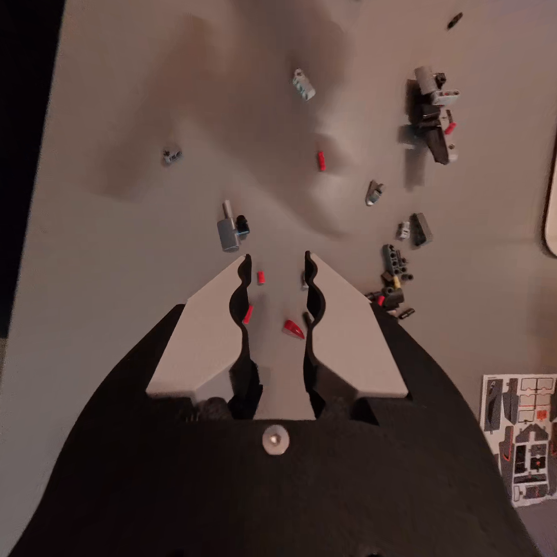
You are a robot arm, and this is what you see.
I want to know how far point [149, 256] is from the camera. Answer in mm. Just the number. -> 185
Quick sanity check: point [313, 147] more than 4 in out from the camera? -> Yes
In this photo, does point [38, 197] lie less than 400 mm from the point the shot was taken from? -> Yes
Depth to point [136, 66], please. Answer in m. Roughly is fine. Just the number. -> 0.18
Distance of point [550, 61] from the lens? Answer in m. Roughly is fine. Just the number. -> 0.27
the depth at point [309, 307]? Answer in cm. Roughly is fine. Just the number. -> 11
